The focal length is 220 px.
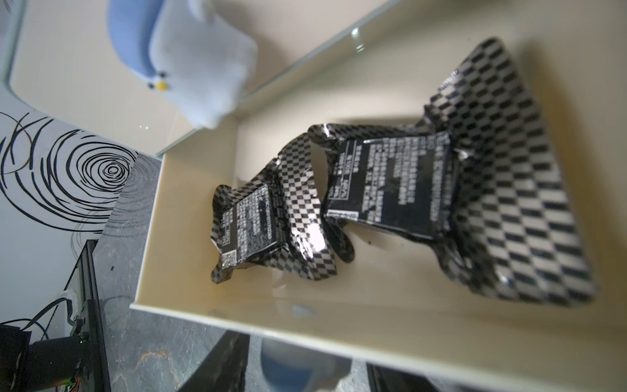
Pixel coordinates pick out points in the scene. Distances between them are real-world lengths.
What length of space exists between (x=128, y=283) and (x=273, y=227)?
39.9cm

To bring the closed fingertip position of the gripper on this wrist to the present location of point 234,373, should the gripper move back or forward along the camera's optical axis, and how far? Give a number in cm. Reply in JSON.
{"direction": "back", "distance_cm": 2.0}

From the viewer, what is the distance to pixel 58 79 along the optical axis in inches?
2.98

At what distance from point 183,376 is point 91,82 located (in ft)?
0.867

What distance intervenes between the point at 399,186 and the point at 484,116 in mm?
31

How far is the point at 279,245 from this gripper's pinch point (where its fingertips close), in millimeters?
33

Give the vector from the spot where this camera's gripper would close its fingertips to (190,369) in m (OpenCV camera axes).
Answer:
(-0.119, 0.114, 0.127)

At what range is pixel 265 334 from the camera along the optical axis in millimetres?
57

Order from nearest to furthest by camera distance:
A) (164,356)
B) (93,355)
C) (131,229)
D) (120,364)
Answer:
1. (164,356)
2. (120,364)
3. (93,355)
4. (131,229)

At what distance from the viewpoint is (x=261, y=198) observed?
0.118m

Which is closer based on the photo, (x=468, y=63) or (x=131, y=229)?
(x=468, y=63)

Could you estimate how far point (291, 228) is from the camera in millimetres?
107

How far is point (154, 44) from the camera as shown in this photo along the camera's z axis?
0.149 feet

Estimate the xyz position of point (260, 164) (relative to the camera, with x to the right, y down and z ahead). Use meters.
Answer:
(-0.031, -0.019, 0.147)

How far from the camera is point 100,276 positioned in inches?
17.91

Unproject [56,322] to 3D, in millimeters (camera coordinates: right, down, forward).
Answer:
(-470, 224, 411)

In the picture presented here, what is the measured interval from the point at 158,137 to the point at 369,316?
0.389 feet

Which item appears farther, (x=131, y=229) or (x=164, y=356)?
(x=131, y=229)

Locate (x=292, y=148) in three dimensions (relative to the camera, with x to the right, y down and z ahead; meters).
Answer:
(-0.008, -0.023, 0.117)

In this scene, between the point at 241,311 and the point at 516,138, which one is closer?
the point at 516,138

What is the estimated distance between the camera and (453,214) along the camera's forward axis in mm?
69

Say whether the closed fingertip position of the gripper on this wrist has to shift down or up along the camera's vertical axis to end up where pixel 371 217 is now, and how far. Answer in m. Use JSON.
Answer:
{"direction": "up", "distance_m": 0.043}

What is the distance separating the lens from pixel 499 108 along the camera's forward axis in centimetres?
6.3

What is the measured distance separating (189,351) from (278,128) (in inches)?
9.33

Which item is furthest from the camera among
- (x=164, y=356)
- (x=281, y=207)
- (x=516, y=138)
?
(x=164, y=356)

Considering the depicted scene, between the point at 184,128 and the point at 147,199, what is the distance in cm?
40.2

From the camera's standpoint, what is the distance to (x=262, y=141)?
15.2 cm
